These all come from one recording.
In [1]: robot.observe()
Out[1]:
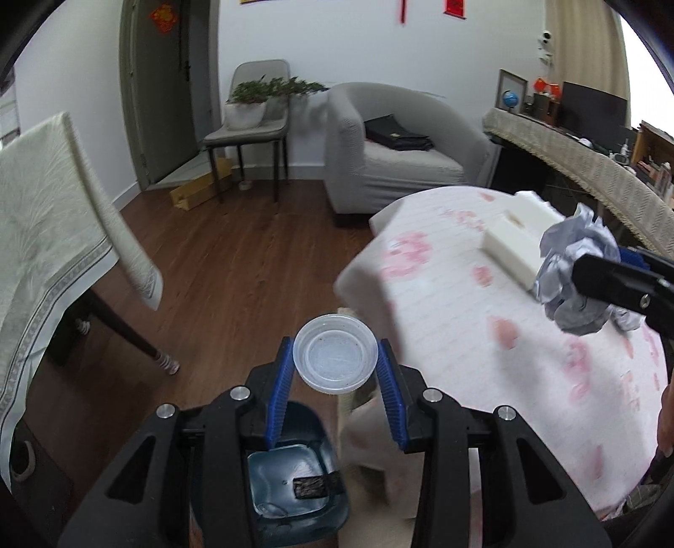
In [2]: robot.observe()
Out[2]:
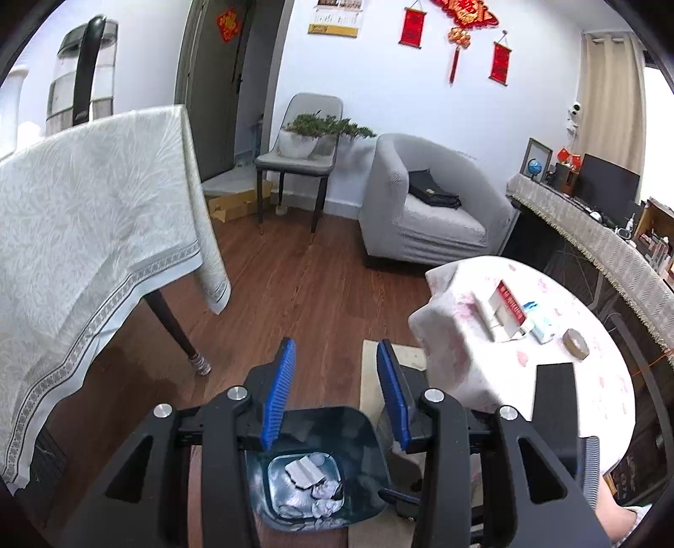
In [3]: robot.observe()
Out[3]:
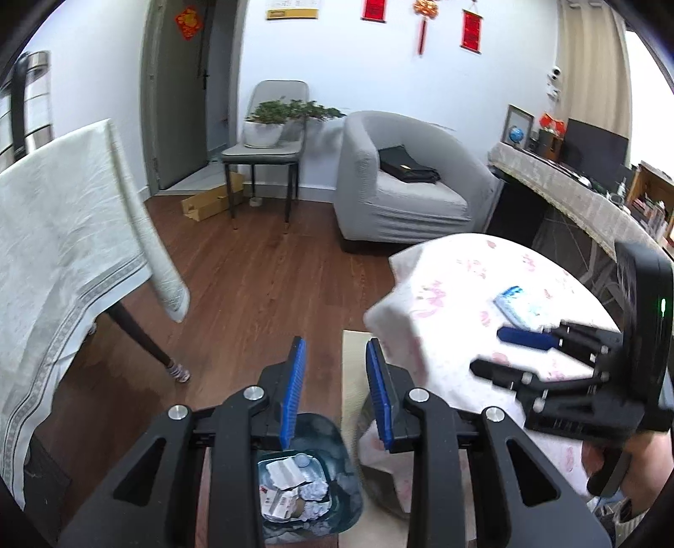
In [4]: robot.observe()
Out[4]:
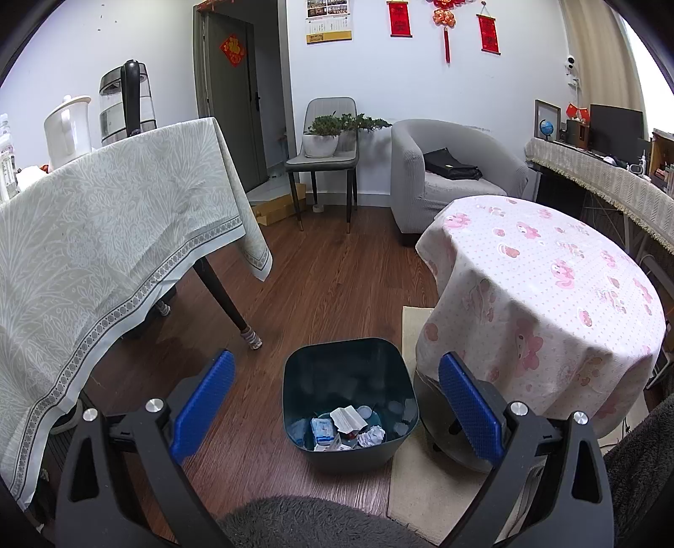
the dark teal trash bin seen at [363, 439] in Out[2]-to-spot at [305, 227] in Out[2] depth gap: 114.9 cm
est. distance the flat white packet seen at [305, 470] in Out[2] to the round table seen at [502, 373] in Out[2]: 50.8 cm
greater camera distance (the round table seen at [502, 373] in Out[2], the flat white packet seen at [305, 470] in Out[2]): The flat white packet
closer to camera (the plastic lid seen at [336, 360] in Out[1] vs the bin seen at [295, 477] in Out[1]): The plastic lid
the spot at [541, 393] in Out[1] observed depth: 12.4 cm
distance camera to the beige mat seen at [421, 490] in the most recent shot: 43.0 cm
